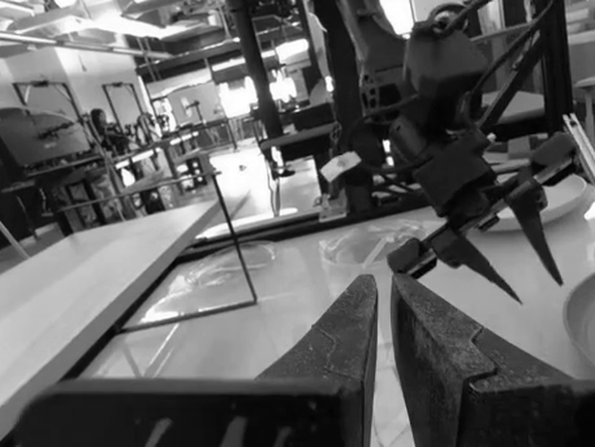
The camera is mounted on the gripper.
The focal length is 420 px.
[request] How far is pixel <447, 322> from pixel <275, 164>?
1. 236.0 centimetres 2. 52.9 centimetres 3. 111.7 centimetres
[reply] 3
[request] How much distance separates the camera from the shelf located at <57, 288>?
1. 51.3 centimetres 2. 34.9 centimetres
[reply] 2
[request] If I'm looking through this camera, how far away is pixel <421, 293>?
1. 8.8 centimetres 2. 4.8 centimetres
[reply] 1
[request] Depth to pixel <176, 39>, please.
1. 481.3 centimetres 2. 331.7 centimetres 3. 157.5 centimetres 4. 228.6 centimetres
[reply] 1
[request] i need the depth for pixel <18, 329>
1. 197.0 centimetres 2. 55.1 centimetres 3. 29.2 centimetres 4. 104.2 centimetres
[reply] 3
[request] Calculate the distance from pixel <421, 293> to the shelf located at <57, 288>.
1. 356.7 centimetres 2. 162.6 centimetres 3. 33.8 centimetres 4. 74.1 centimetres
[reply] 3
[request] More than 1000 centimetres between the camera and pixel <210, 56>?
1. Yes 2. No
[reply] 2
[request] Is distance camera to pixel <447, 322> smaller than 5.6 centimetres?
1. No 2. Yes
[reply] 1
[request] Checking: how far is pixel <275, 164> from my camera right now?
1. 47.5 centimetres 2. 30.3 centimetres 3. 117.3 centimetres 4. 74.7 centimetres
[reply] 3
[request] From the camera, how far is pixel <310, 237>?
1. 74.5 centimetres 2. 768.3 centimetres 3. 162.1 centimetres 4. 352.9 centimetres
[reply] 1
